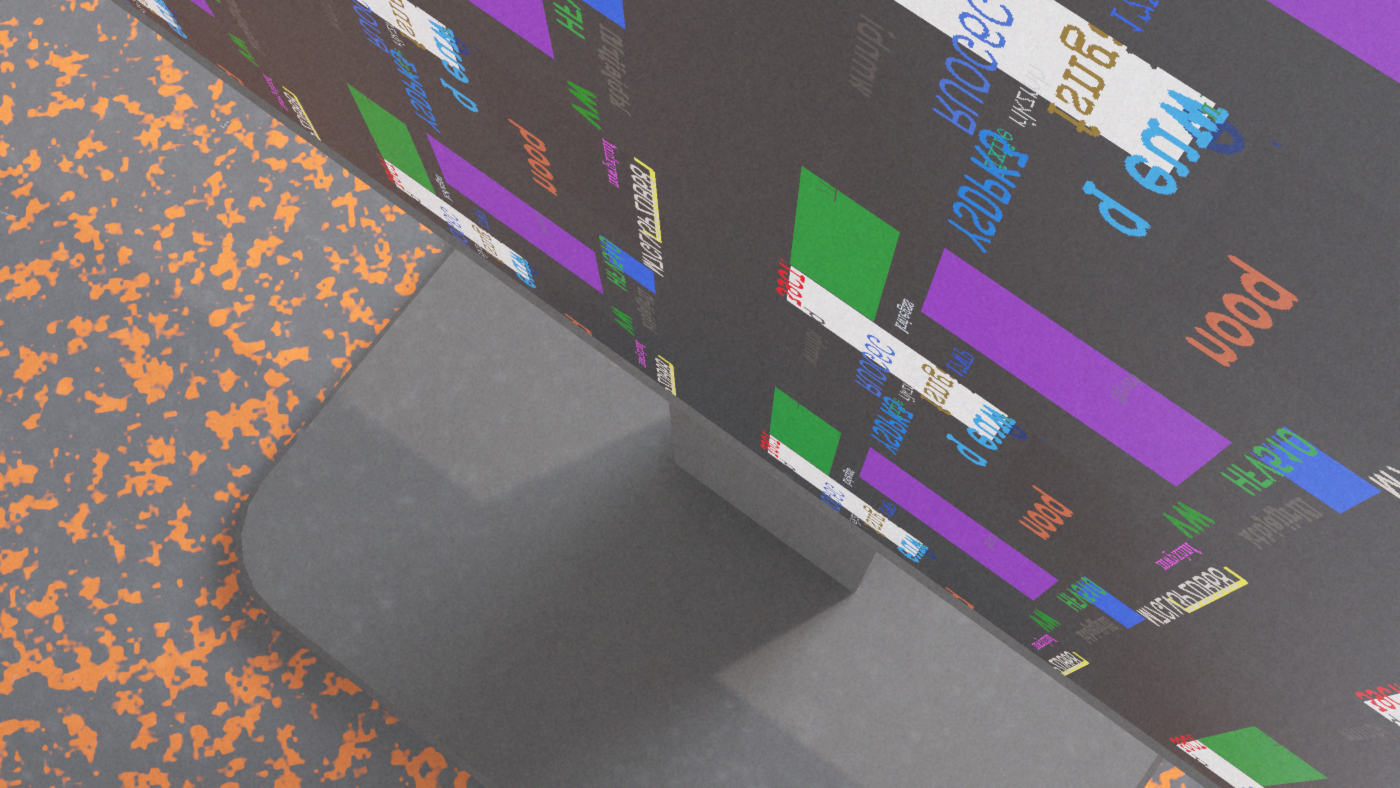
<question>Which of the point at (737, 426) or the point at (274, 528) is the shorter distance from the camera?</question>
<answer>point at (737, 426)</answer>
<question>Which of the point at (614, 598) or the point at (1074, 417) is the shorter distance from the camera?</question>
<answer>point at (1074, 417)</answer>
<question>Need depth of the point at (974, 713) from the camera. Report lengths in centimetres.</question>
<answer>40.3</answer>
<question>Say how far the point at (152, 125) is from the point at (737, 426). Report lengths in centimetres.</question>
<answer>24.2</answer>
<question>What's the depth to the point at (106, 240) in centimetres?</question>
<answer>44.8</answer>
